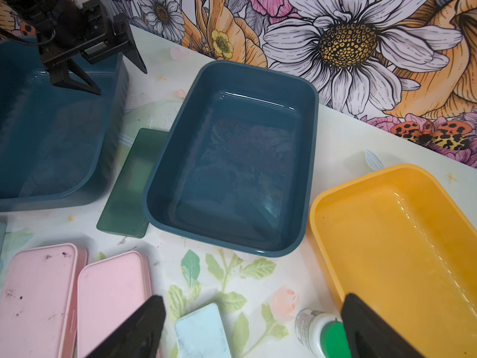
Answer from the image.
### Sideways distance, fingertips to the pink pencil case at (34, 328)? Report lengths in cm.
Should be 27.7 cm left.

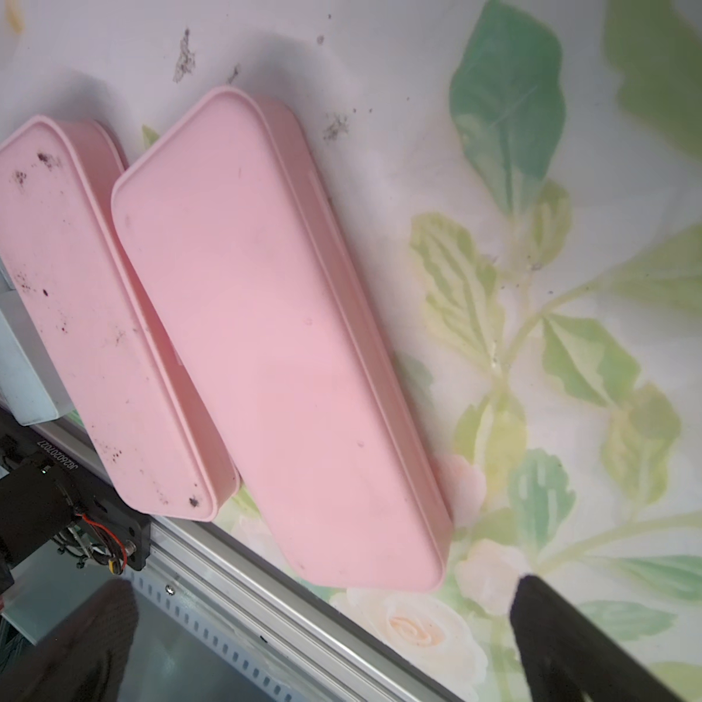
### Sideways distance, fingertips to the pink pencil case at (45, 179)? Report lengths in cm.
Should be 12.5 cm left.

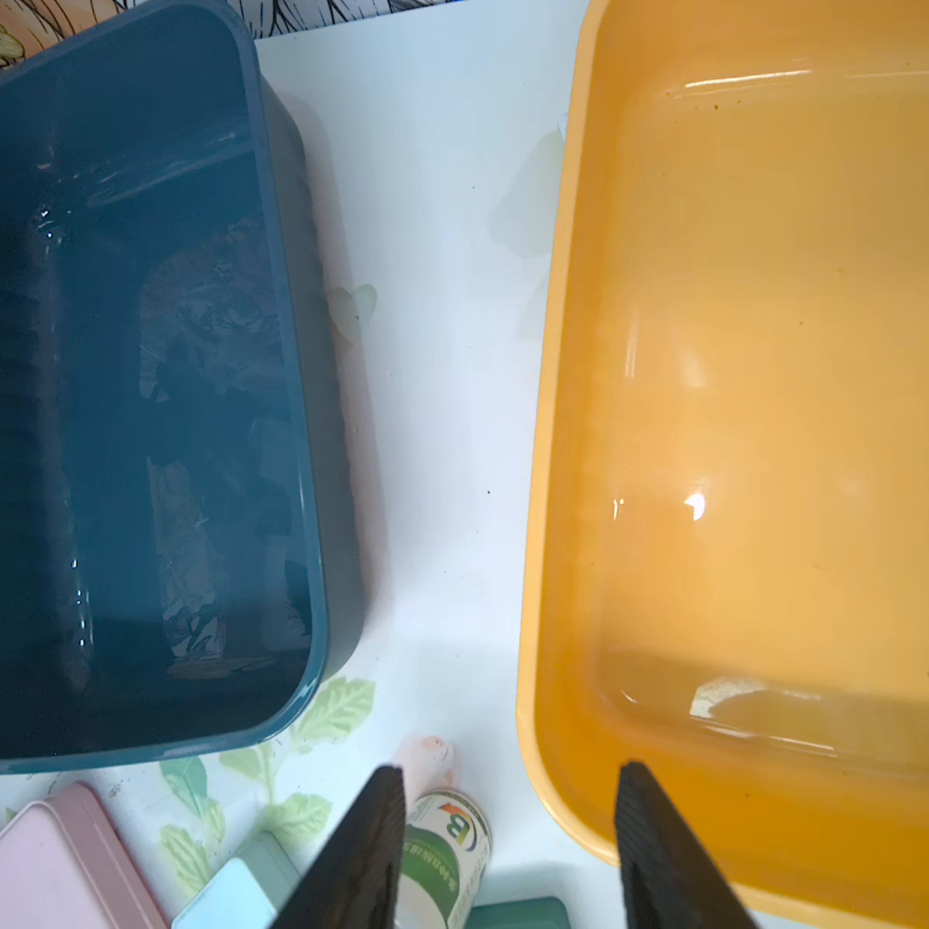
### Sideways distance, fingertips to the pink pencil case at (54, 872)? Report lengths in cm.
Should be 27.3 cm left.

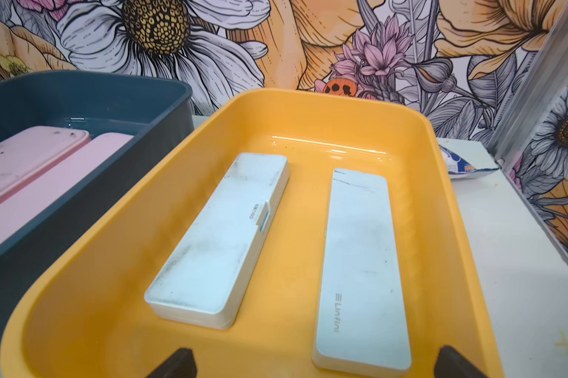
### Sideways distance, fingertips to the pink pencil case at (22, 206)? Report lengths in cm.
Should be 26.9 cm left.

